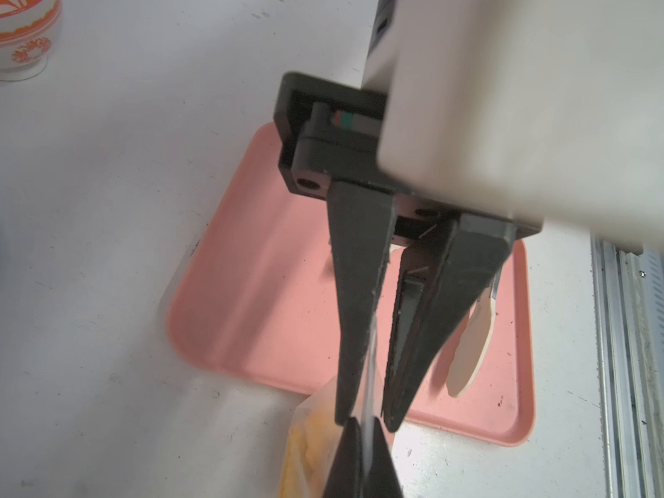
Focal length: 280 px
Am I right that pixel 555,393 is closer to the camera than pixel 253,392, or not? no
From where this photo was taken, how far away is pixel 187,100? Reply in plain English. Roughly 10.8in from the viewpoint.
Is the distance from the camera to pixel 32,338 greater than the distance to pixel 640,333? no
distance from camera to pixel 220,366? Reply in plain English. Estimated at 7.7in.
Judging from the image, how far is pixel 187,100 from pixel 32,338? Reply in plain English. Best guess: 8.3in.
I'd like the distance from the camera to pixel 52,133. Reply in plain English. 9.1in or so.
